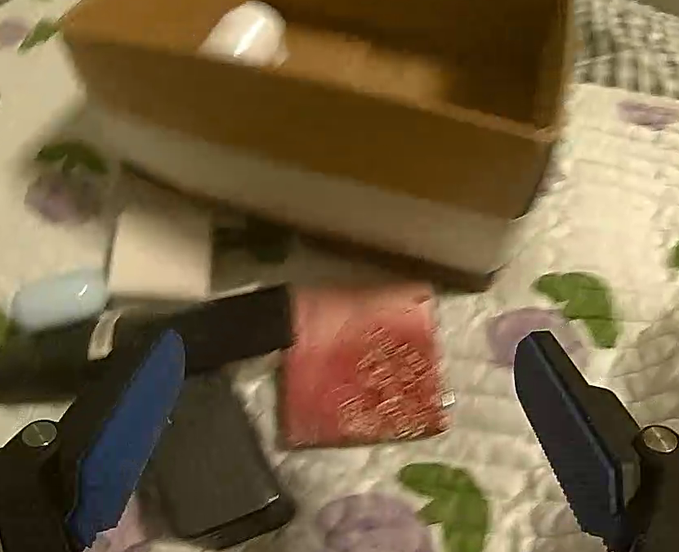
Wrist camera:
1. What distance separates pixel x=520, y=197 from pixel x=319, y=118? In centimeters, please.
7.6cm
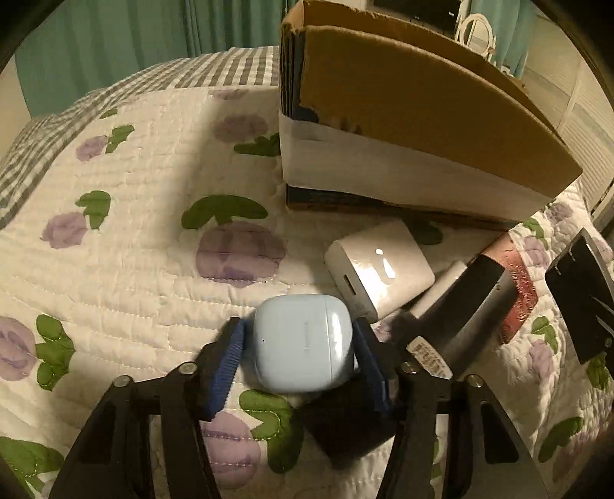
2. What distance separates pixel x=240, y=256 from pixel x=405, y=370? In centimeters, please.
9.9cm
